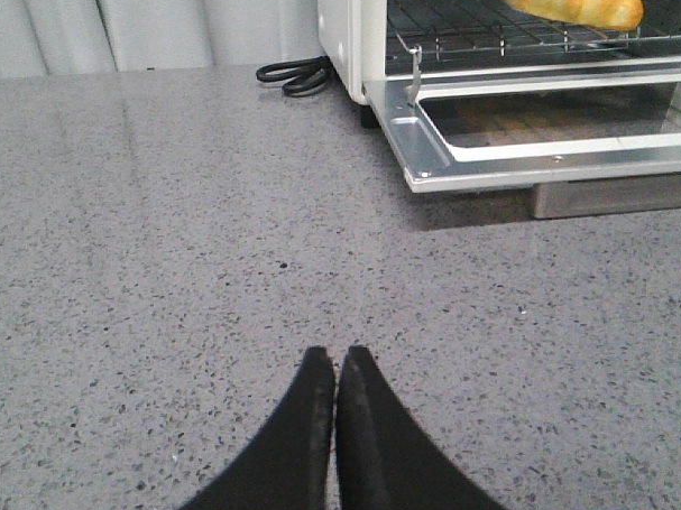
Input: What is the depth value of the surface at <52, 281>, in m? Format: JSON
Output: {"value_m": 0.279}
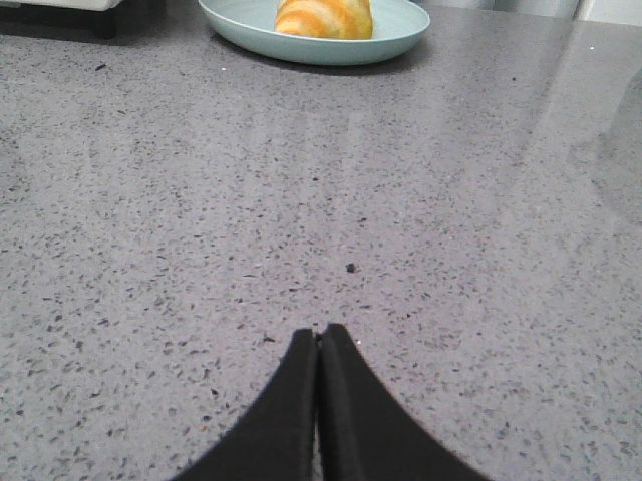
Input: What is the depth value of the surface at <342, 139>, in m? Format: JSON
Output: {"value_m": 0.306}
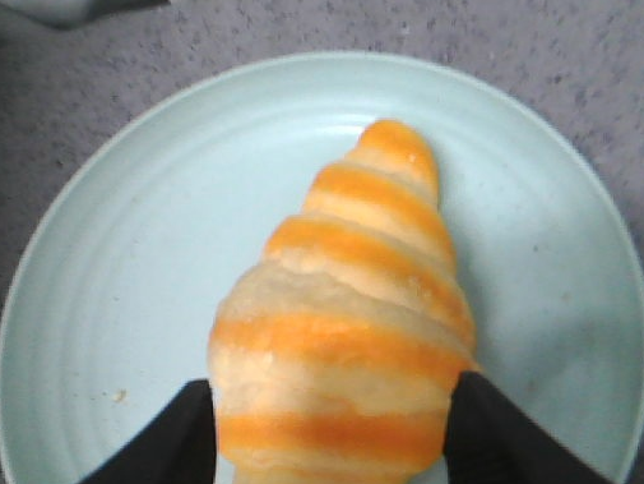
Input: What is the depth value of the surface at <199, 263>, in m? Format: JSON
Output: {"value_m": 0.232}
